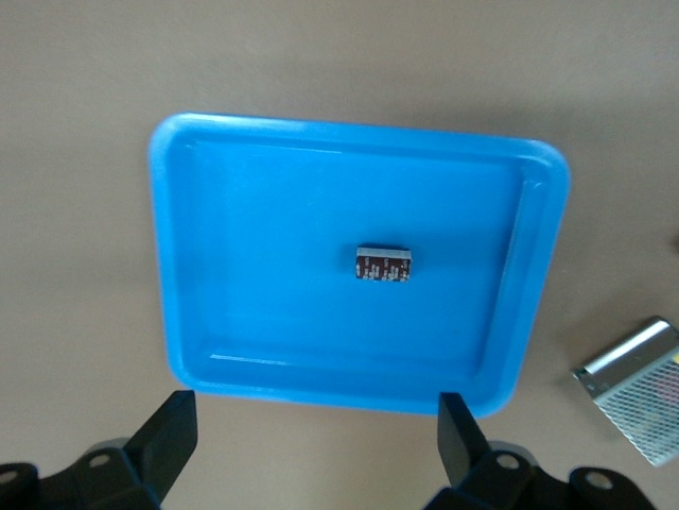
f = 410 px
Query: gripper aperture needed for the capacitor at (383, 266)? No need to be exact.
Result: 3 centimeters
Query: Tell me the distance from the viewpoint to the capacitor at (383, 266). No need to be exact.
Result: 35 centimeters
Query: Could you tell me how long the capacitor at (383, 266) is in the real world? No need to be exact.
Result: 5 centimeters
